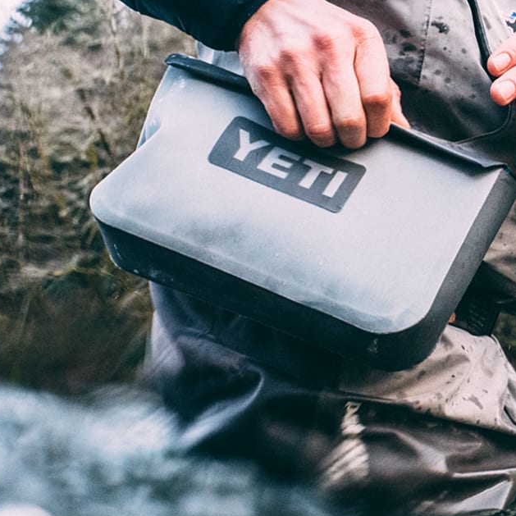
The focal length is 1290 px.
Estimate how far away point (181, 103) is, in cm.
84.8
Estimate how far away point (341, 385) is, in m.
0.874
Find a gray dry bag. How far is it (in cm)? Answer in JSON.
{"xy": [303, 220], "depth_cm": 80.0}
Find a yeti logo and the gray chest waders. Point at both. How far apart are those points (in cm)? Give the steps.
Yeti logo: at (285, 165), depth ≈ 82.5 cm
Gray chest waders: at (446, 65), depth ≈ 93.0 cm
Offset across the image ≈ 13.5 cm
Depth offset = 93.0 - 82.5 = 10.5 cm
Straight-line distance = sqrt(offset across the image^2 + depth offset^2) = sqrt(13.5^2 + 10.5^2) = 17.1 cm
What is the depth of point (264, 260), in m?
0.790
